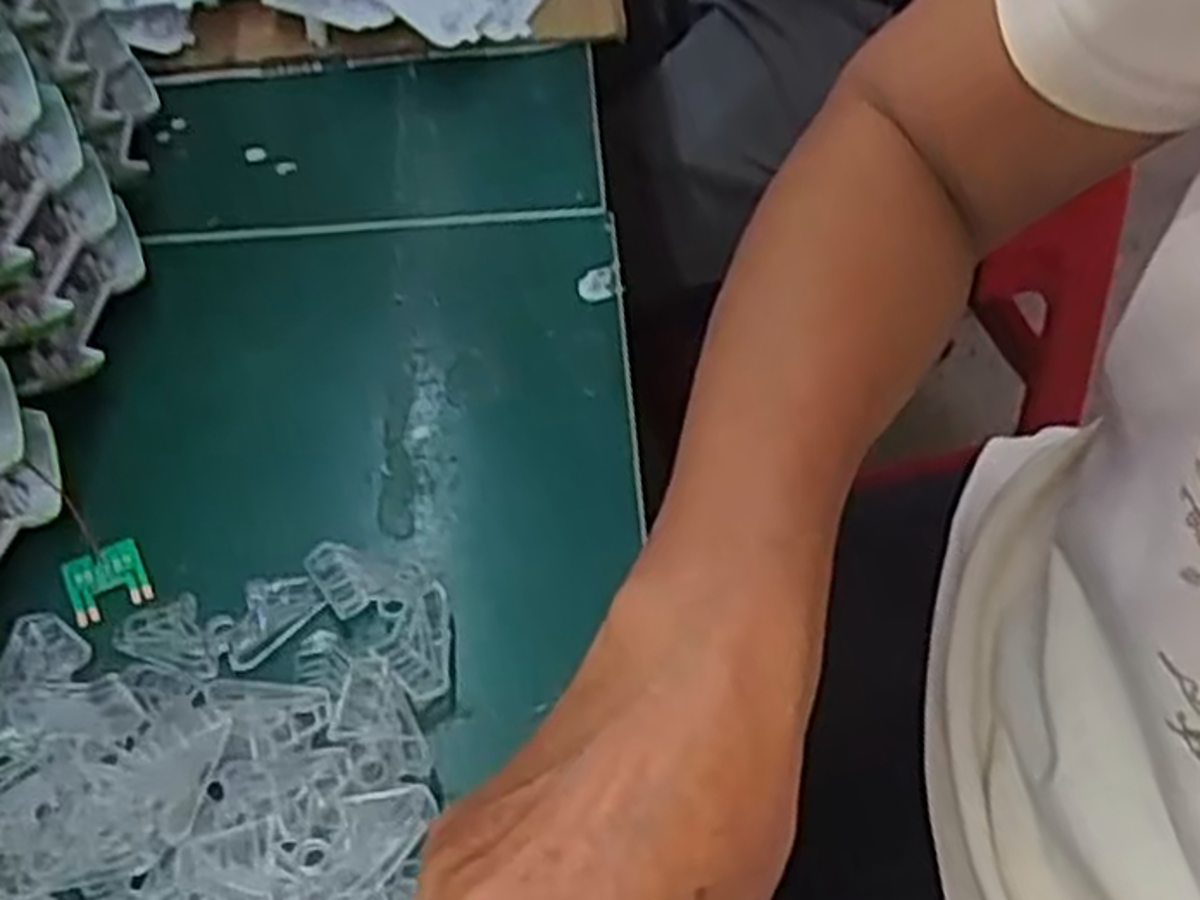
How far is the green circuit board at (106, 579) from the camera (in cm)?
41.0
